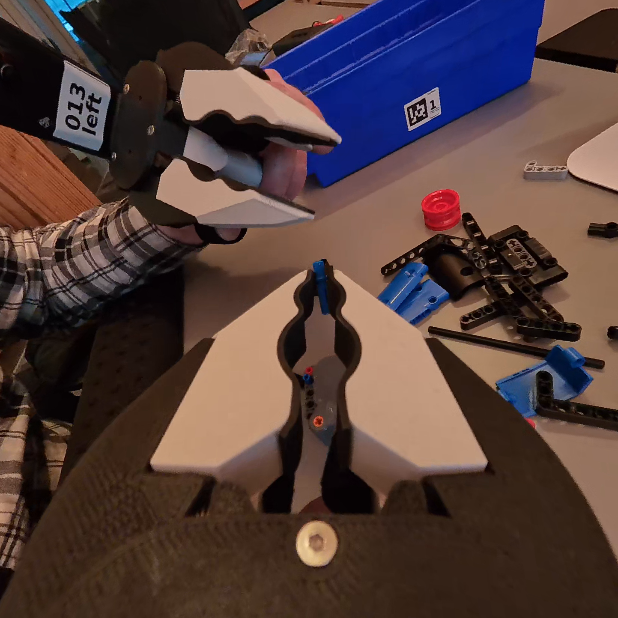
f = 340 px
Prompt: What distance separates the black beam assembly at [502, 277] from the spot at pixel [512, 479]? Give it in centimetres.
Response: Approximately 20.7 cm.

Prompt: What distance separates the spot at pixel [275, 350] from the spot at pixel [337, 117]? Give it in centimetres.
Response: Approximately 33.7 cm.

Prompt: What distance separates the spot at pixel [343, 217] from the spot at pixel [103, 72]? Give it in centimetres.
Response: Approximately 619.4 cm.

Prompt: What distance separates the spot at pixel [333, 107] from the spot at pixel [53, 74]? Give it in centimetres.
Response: Approximately 24.1 cm.

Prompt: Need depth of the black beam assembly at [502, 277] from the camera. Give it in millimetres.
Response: It's roughly 235 mm from the lens.

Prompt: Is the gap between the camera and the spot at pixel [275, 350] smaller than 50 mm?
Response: no

